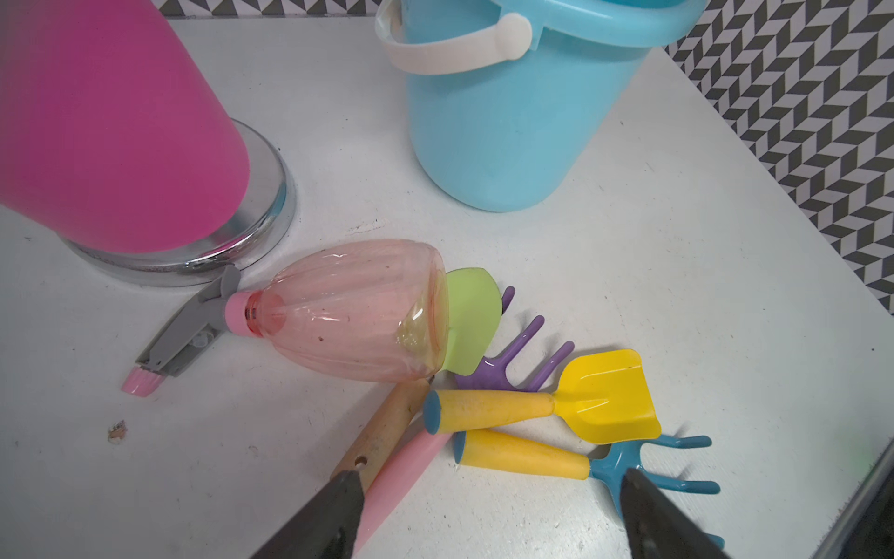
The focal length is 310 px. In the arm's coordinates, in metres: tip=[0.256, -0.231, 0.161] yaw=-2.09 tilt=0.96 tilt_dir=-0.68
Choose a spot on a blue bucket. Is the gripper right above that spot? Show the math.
Blue bucket: pixel (519, 71)
Where the gripper would land: (420, 465)
Offset right in the image ≈ 0.031 m
Offset up in the image ≈ 0.195 m
Image right, in the arm's axes = (cos(yaw), sin(yaw)) = (cos(-2.09), sin(-2.09)) = (-0.496, -0.868)
Image up, in the arm's axes = (-sin(yaw), cos(yaw)) = (0.868, -0.496)
Move = offset right × image right + offset up × image up = 0.031 × (-0.496, -0.868) + 0.195 × (0.868, -0.496) = (0.154, -0.124) m
New position = tip + move = (0.256, -0.231) + (0.154, -0.124) = (0.410, -0.355) m
Length of the move = √(0.154² + (-0.124)²) = 0.198 m
Lined up (within 0.02 m)? 0.198 ≥ 0.02, so no
